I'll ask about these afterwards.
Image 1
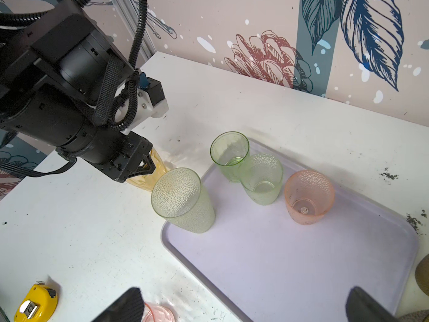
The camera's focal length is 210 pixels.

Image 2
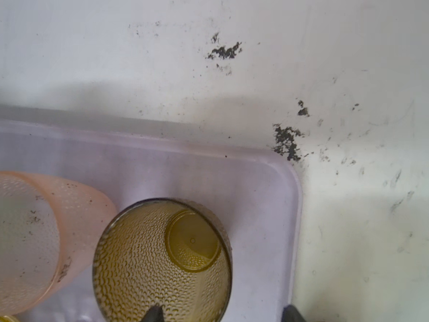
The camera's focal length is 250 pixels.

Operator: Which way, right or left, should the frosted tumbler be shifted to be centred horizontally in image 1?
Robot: left
